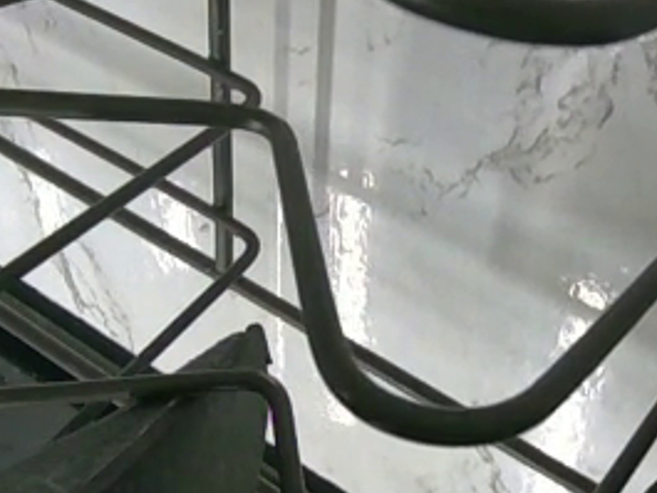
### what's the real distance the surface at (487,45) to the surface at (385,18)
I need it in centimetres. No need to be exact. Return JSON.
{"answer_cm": 2}

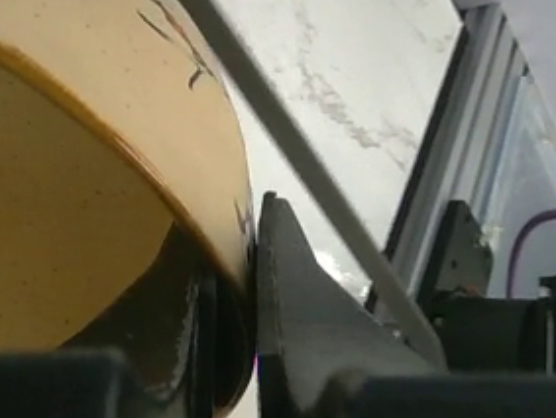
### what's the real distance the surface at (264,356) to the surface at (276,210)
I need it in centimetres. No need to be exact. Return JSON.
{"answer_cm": 6}

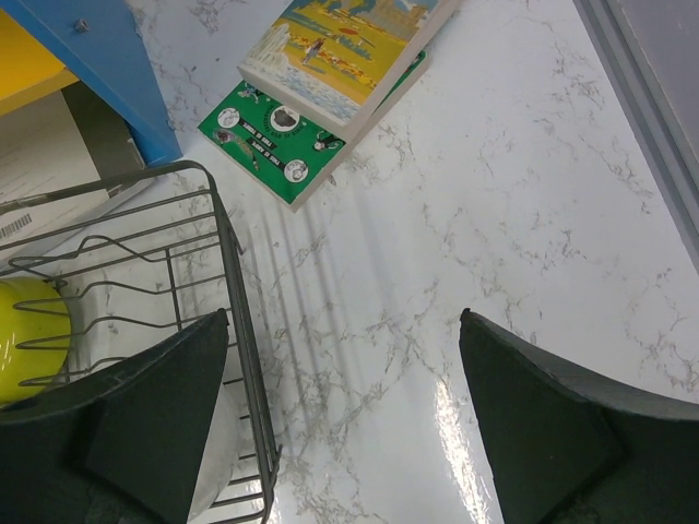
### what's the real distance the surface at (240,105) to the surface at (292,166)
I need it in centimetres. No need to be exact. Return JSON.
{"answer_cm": 9}

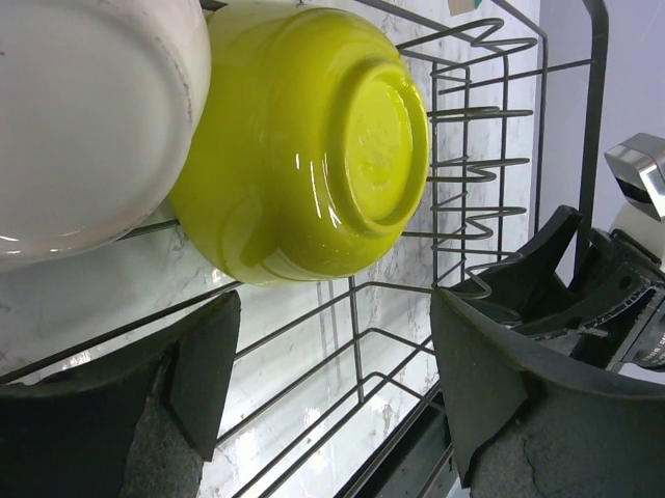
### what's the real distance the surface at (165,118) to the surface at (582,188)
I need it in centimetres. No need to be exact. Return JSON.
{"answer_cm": 30}

